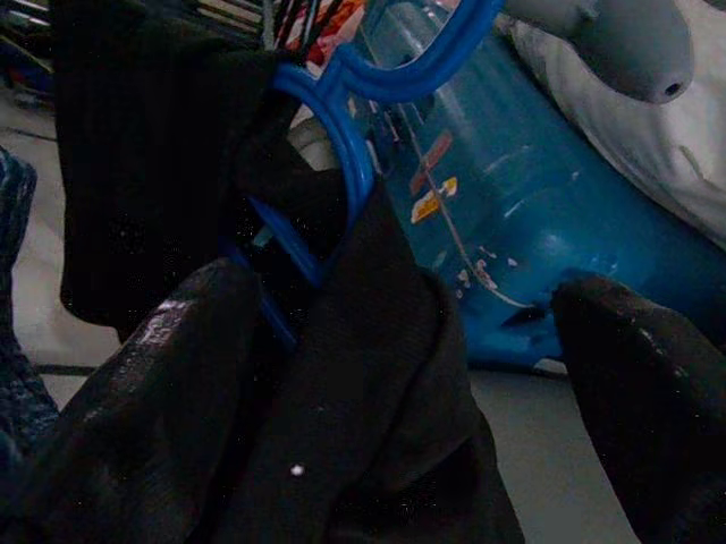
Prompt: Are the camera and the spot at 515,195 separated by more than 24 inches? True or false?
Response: false

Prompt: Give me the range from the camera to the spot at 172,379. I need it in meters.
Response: 0.064 meters

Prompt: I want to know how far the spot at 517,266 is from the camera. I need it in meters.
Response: 0.370 meters

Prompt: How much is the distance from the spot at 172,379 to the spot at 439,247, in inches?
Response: 15.6 inches

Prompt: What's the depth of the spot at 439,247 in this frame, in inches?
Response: 17.6 inches

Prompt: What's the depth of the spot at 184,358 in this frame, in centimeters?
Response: 6.7 centimeters

